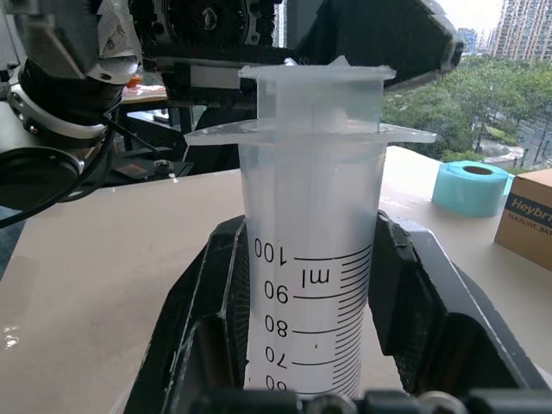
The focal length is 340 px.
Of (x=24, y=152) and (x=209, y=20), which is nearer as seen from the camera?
(x=209, y=20)

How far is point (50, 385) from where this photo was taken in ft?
0.770

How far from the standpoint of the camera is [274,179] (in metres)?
0.075

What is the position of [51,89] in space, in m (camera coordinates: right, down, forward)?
(-0.143, -0.077, 0.219)

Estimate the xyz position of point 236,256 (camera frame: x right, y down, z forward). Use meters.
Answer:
(-0.008, 0.011, 0.078)

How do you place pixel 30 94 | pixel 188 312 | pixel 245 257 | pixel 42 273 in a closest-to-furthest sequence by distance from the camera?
1. pixel 188 312
2. pixel 245 257
3. pixel 30 94
4. pixel 42 273

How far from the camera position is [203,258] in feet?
0.251

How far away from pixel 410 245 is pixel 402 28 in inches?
1.88

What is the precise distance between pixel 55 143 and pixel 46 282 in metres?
0.172

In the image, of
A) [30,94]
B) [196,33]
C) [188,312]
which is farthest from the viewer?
[30,94]

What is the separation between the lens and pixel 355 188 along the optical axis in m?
0.074

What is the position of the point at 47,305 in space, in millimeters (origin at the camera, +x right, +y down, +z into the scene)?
(-204, 90, 307)

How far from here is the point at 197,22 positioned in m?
0.117

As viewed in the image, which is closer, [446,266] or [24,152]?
[446,266]

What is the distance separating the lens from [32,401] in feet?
0.738

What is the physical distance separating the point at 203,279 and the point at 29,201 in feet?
0.825

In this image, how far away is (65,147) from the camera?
0.243 m

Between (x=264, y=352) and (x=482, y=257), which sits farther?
(x=482, y=257)

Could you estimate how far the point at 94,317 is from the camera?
29.3 centimetres

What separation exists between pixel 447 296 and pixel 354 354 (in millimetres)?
41

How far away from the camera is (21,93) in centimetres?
22.3
